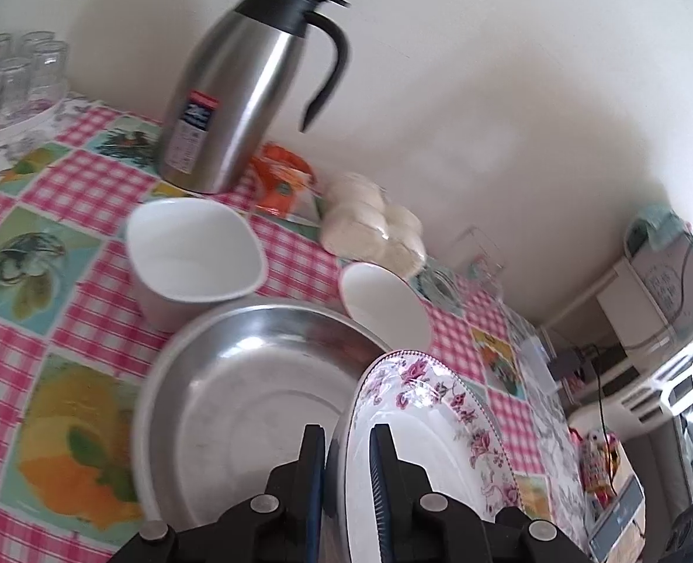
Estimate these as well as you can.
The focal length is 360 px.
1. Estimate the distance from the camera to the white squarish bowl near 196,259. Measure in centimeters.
About 31.8 centimetres.
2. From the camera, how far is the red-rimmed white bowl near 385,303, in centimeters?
About 39.3 centimetres.
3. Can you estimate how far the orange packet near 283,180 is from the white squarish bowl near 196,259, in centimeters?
About 16.2 centimetres.
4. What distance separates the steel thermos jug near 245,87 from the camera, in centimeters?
About 32.7 centimetres.
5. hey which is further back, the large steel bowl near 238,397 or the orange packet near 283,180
The orange packet.
